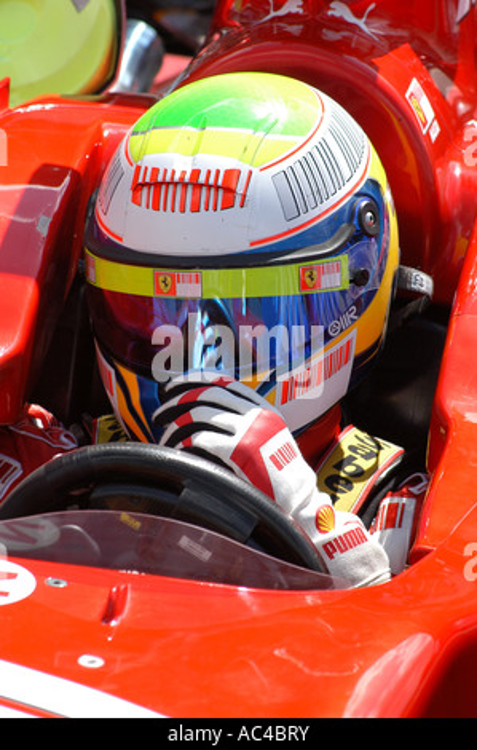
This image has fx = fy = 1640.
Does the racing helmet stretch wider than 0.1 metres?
yes

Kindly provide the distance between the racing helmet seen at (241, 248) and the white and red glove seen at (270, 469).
0.19 metres

